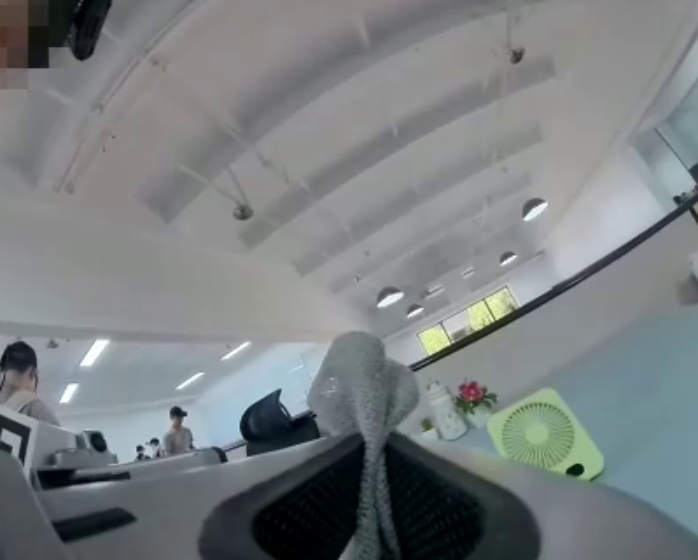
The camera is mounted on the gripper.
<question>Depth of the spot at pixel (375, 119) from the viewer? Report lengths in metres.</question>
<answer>~3.025 metres.</answer>
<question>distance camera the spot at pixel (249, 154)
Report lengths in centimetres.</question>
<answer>~261.3 centimetres.</answer>
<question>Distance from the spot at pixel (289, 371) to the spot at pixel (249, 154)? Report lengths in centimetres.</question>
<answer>~420.6 centimetres.</answer>
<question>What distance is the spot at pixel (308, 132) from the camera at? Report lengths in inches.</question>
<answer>~110.6 inches.</answer>
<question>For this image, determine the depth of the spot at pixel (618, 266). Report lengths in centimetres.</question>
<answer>~69.0 centimetres.</answer>
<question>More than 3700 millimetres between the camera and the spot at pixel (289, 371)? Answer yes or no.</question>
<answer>Yes.</answer>
